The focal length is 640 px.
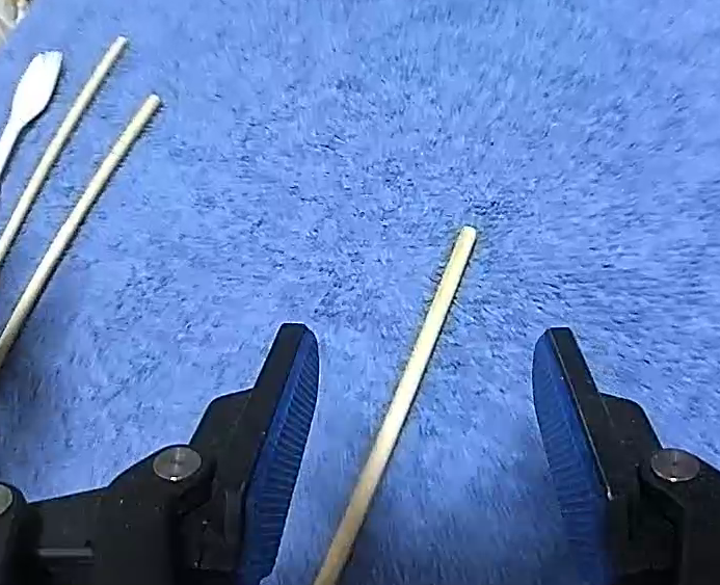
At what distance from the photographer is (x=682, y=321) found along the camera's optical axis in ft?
0.571

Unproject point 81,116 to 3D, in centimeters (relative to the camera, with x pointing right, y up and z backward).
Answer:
(-14.0, 8.1, -28.8)

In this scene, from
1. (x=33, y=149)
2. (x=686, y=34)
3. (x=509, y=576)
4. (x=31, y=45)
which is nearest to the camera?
(x=509, y=576)

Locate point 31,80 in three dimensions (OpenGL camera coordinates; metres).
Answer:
(-0.182, 0.106, -0.303)

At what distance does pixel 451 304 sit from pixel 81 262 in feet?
0.504

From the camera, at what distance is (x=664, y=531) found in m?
0.072

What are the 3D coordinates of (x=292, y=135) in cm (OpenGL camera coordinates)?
(-2.7, 6.0, -24.3)

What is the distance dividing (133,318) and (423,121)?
0.131 meters

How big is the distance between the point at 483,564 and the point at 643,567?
0.108m

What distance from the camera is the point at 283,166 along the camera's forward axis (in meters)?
0.238

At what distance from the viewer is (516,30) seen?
232 mm

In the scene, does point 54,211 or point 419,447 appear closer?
point 419,447

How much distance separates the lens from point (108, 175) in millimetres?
261

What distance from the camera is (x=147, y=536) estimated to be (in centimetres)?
7.1

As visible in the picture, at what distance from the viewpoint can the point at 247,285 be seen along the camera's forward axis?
0.223 m

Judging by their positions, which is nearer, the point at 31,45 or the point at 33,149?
the point at 33,149

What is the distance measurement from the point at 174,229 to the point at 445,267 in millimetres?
108

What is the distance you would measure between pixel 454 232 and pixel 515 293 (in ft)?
0.098

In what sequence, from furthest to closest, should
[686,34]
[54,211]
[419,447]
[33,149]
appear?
[33,149], [54,211], [686,34], [419,447]

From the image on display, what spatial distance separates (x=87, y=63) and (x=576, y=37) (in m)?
0.246

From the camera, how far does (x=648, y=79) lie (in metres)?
0.207

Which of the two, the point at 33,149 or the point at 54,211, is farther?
the point at 33,149

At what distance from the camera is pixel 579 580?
15.7 centimetres
